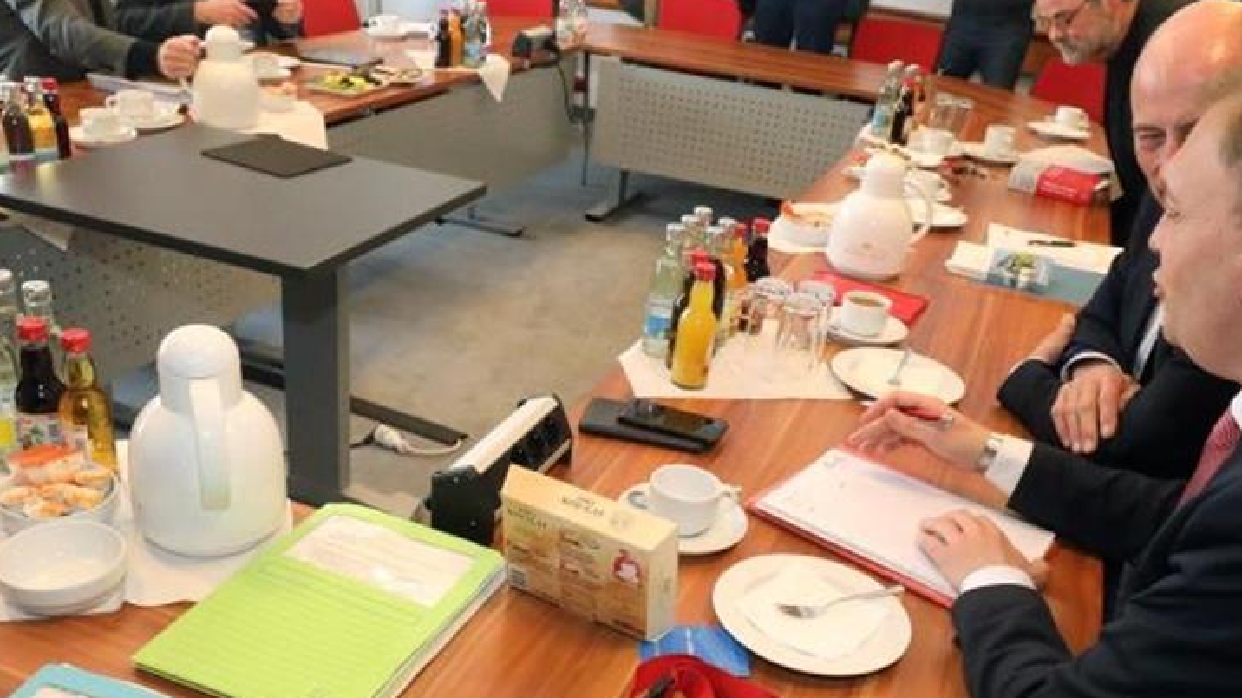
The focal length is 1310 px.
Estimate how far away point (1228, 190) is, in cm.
99.8
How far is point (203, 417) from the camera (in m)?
1.062
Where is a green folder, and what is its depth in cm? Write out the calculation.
Position in the image: (328, 618)
Opposite edges: (155, 674), (498, 559)
Size in pixels = sqrt((498 - 155)**2 + (674 - 559)**2) = 362 px
True size ~ 28.4 cm
Depth = focal length * true size / size in pixels = 1310 * 28.4 / 362 = 102.8 cm
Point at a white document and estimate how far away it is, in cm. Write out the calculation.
Position in the image: (880, 516)
Opposite edges: (762, 495), (1046, 551)
Size in pixels = sqrt((1046 - 762)**2 + (551 - 495)**2) = 289 px
True size ~ 27.2 cm
Depth = focal length * true size / size in pixels = 1310 * 27.2 / 289 = 123.3 cm
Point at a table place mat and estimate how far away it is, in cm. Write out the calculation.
Position in the image: (731, 377)
Opposite edges: (618, 363), (849, 389)
Size in pixels = sqrt((849 - 618)**2 + (389 - 363)**2) = 232 px
True size ~ 26.3 cm
Depth = focal length * true size / size in pixels = 1310 * 26.3 / 232 = 148.5 cm
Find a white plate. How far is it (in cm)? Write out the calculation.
Position in the image: (795, 658)
Opposite edges: (712, 589), (909, 646)
Size in pixels = sqrt((909 - 712)**2 + (646 - 589)**2) = 205 px
True size ~ 16.8 cm
Depth = focal length * true size / size in pixels = 1310 * 16.8 / 205 = 107.4 cm
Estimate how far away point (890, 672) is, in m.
1.042
